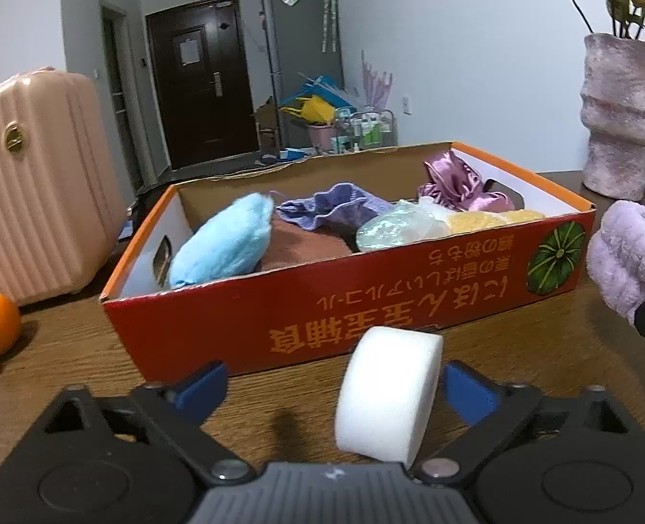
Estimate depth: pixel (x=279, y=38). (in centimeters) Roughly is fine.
242 cm
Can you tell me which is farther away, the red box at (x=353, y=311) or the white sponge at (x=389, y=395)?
The red box
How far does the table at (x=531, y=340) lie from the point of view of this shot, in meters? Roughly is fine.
0.21 m
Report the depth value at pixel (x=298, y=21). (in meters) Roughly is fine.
2.38 m
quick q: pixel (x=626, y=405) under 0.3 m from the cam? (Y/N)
Y
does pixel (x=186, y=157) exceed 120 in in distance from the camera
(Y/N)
Y
